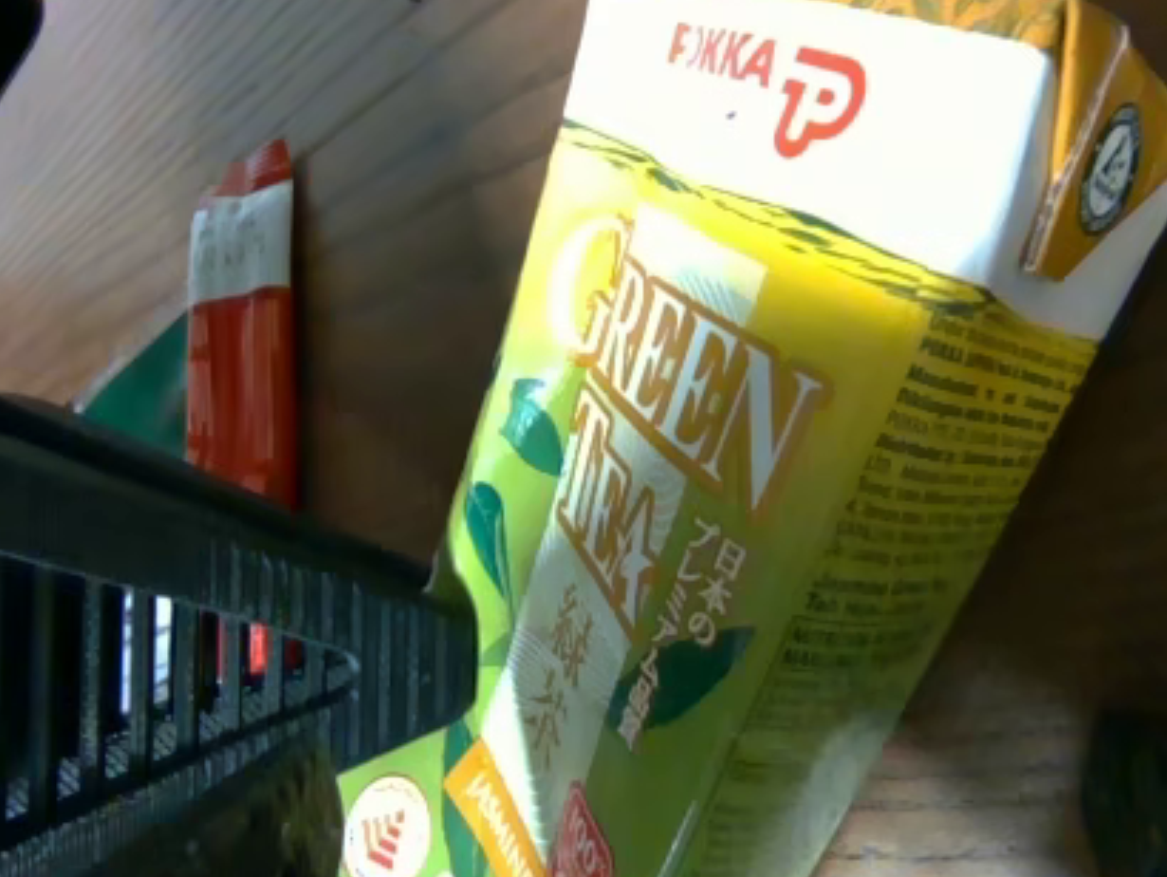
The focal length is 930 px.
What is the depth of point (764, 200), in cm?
8.1
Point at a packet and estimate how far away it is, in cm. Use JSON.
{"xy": [880, 143], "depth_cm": 7.3}
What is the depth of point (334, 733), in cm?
11.3
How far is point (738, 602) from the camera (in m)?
0.08
